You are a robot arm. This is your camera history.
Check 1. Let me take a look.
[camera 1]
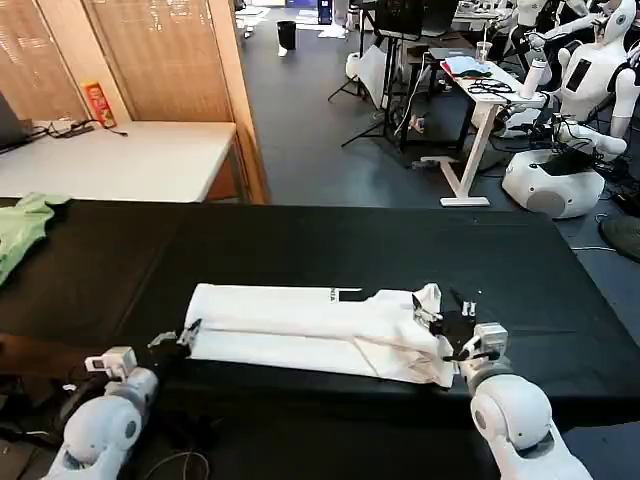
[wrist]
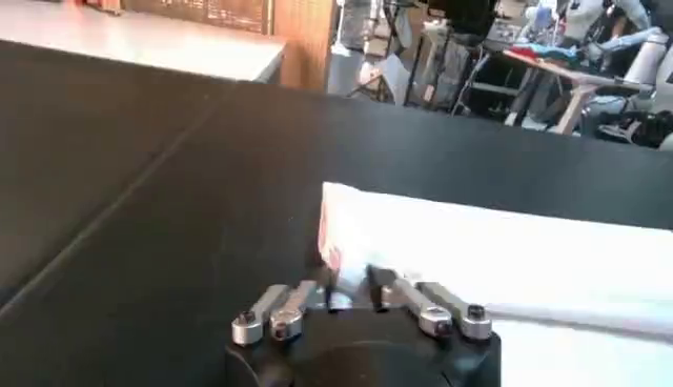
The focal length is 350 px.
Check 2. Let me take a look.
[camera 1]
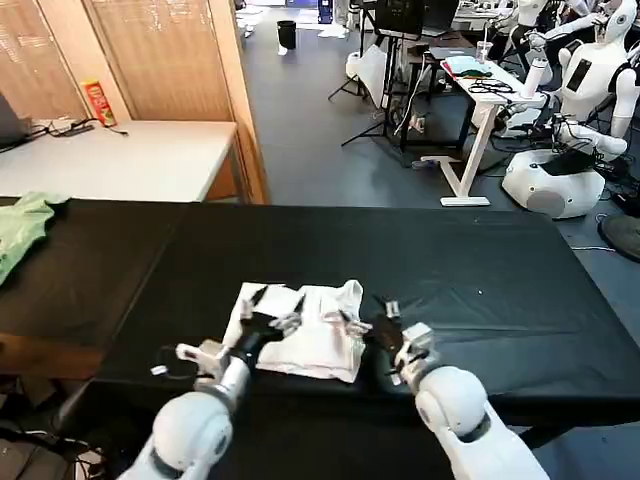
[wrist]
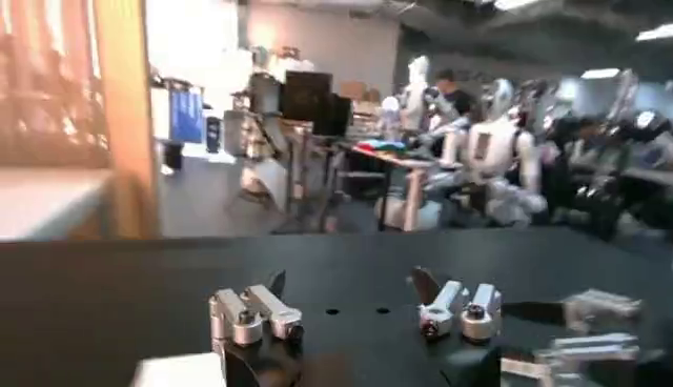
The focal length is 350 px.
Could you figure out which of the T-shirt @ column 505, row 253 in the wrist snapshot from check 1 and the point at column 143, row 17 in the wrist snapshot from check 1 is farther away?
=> the point at column 143, row 17 in the wrist snapshot from check 1
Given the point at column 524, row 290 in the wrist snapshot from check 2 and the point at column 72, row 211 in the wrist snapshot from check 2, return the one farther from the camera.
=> the point at column 72, row 211 in the wrist snapshot from check 2
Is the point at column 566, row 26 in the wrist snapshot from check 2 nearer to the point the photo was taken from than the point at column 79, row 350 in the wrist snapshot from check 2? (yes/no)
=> no
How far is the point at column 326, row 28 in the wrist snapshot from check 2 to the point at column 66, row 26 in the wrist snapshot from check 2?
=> 642.7 centimeters
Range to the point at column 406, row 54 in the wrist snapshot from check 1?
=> 371.6 centimeters
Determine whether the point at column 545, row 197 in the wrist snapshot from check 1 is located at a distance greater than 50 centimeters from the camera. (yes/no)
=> no
